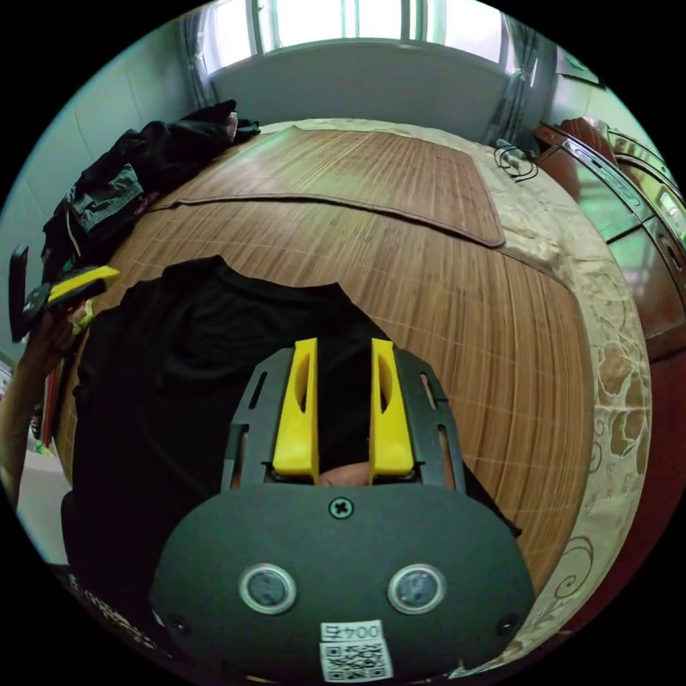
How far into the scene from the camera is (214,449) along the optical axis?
175 millimetres

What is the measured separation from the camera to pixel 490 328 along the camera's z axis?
0.227m

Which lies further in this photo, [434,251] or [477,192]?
[477,192]

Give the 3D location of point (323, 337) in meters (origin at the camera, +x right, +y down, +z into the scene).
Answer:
(-0.022, -0.006, 0.222)

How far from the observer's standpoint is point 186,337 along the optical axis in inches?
8.98

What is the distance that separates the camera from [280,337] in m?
0.224

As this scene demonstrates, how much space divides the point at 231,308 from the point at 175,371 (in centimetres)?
11.1

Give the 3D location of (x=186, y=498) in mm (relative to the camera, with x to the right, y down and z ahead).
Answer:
(-178, 172, 149)

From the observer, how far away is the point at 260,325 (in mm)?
231

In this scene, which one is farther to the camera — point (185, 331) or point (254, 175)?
point (254, 175)

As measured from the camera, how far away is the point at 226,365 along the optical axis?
21.1 centimetres

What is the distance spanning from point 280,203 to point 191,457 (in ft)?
1.392

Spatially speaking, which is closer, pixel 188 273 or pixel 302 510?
pixel 302 510

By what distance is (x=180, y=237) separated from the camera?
323 mm

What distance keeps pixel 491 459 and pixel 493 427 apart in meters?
0.037

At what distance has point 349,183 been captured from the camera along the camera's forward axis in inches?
13.80

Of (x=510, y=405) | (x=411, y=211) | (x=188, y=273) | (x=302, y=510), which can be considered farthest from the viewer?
(x=411, y=211)

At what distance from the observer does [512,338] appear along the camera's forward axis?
22.0 centimetres

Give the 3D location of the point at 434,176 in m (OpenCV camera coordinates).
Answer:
(0.224, -0.415, 0.383)

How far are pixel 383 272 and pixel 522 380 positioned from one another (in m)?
0.229

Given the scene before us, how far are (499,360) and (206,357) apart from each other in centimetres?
35.9

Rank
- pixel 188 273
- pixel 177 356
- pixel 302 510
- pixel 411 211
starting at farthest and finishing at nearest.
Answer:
pixel 411 211
pixel 188 273
pixel 177 356
pixel 302 510

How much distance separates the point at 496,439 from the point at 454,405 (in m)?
0.067
